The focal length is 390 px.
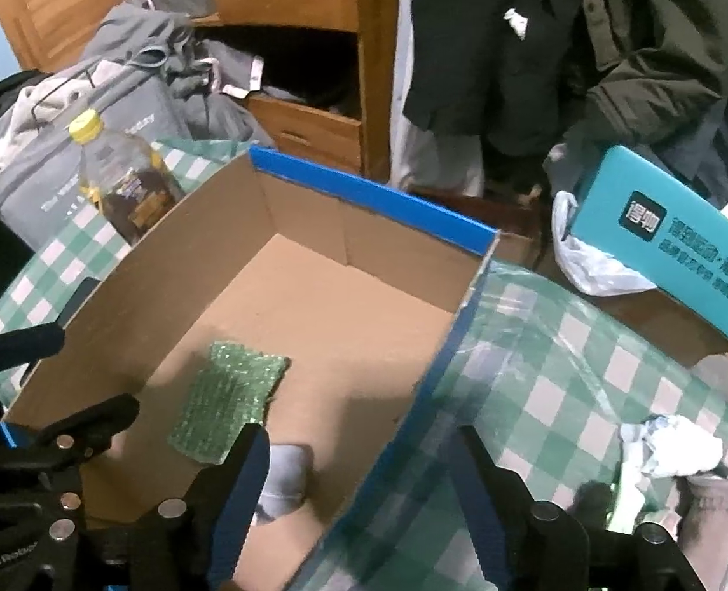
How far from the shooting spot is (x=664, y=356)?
28.9 centimetres

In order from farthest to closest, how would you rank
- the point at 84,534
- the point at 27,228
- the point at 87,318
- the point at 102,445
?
the point at 27,228
the point at 87,318
the point at 102,445
the point at 84,534

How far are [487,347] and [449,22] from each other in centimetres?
41.4

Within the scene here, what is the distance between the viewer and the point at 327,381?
307 mm

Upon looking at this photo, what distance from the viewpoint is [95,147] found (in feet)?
0.864

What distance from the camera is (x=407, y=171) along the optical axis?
0.744 meters

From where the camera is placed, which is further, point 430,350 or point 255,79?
point 255,79

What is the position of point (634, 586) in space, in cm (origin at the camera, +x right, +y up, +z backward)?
(5.4, -5.5, -4.6)

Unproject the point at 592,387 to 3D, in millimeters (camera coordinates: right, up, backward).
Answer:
(197, -75, -290)

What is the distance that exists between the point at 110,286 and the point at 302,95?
90.7 centimetres

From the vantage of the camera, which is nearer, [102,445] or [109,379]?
[102,445]

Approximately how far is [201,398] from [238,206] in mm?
172

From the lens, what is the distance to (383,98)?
0.728 meters

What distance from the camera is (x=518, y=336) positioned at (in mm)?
308

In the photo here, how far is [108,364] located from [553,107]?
589 millimetres

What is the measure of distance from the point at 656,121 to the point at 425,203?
1.064ft

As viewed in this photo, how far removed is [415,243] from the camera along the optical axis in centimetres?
29.0

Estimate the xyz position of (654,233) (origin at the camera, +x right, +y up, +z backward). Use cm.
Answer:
(35.3, 8.6, -37.9)

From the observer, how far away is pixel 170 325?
1.048ft

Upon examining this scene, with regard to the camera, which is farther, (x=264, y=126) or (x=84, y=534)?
(x=264, y=126)

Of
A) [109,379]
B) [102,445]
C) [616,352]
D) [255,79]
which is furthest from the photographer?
[255,79]

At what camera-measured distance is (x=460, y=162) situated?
75.5 cm

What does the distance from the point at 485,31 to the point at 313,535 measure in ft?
1.872
